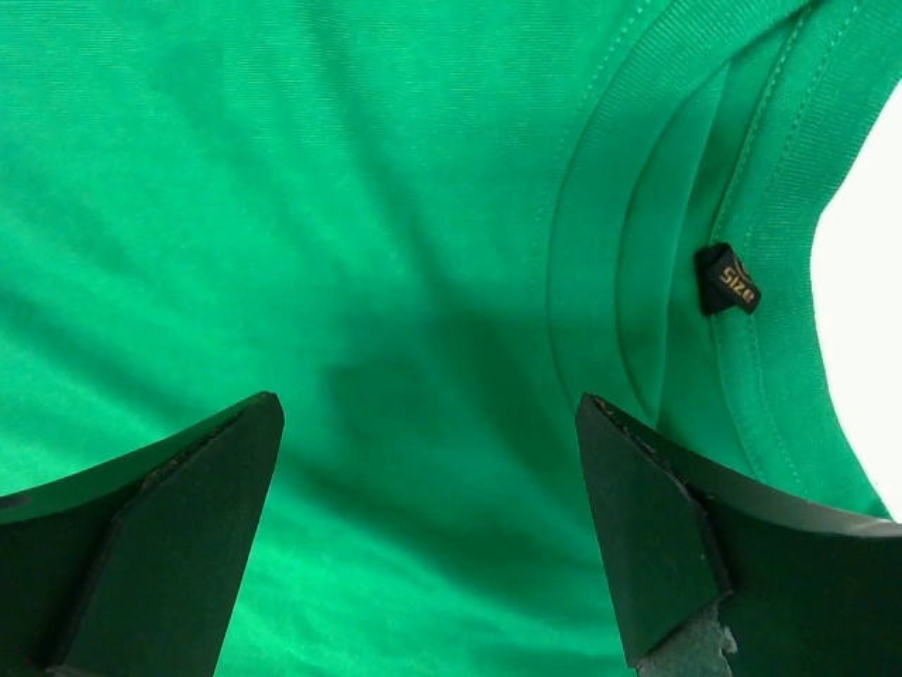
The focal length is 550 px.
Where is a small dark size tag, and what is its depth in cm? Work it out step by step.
Position in the image: (729, 277)
Edges: (723, 243), (730, 308)
Size in the image = √((730 - 723)² + (308 - 243)²) = 65 px
True size ≈ 1.7 cm
Distance = focal length × true size / size in the image = 550 × 1.7 / 65 = 14.4 cm
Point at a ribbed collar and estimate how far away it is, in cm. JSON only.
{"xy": [634, 240], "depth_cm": 14.1}
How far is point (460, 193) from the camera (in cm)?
14.4
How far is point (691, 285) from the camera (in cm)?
14.3
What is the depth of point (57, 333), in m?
0.182
